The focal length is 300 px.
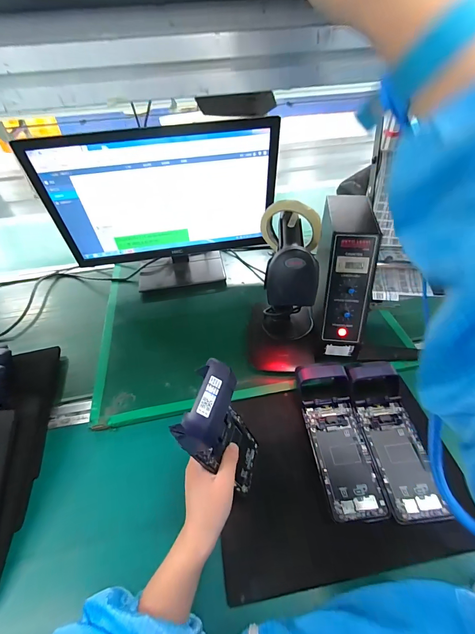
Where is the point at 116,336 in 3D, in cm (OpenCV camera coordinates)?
(-23.7, 3.9, 59.5)

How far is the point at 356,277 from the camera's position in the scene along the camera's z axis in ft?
1.591

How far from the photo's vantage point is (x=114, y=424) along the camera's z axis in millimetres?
500

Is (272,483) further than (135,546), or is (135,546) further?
(135,546)

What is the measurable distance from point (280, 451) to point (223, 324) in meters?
0.252

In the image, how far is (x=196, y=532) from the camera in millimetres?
330

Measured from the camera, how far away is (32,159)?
1.653 ft

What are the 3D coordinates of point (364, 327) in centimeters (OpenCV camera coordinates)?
(21.6, 1.8, 51.6)

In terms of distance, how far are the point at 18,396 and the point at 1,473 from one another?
0.113 m

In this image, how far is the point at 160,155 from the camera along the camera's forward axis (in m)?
0.547

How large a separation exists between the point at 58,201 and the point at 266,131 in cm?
40.5

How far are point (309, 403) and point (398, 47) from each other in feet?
1.430

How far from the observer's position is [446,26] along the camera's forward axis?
0.479 ft

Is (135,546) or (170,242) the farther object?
(135,546)

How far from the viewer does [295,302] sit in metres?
0.415

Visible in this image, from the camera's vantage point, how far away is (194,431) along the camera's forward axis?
272 millimetres

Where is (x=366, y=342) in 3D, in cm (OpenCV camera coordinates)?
(22.6, 4.5, 53.4)

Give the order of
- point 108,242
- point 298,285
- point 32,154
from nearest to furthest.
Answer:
1. point 298,285
2. point 32,154
3. point 108,242

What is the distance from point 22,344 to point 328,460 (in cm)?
64.5

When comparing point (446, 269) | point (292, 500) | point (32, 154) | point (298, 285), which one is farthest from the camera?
point (32, 154)

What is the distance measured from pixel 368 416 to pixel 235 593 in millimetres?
295

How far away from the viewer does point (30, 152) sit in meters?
0.500

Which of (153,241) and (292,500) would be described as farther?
(153,241)
